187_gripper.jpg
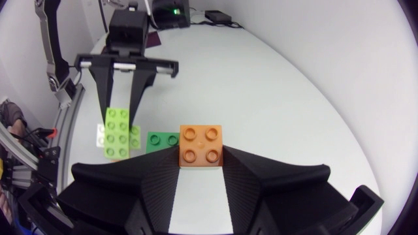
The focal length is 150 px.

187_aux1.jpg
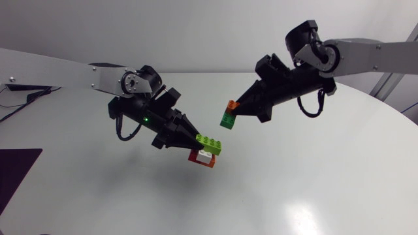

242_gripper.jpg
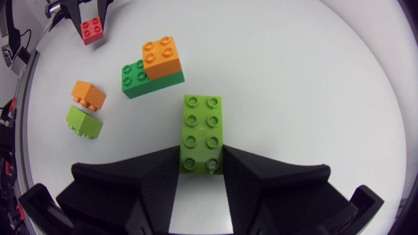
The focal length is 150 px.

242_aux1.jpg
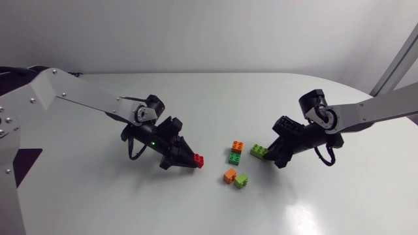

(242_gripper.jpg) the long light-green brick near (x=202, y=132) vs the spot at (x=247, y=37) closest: The long light-green brick near (x=202, y=132).
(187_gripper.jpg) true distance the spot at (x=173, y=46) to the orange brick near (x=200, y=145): 24.6 inches.
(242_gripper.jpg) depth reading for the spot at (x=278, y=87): 5.7 inches.
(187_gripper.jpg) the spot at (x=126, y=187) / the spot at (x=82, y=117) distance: 19.0 inches.
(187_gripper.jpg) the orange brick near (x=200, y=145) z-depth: 4.3 inches.
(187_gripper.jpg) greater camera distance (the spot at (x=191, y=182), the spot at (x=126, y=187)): The spot at (x=191, y=182).
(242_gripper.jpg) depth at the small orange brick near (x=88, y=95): 4.8 inches.
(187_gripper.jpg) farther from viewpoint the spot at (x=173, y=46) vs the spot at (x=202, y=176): The spot at (x=173, y=46).
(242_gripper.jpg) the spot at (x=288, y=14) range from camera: 7.9 inches.
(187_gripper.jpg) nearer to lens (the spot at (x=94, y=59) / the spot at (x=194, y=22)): The spot at (x=94, y=59).
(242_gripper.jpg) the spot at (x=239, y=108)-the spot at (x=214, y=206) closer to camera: The spot at (x=214, y=206).
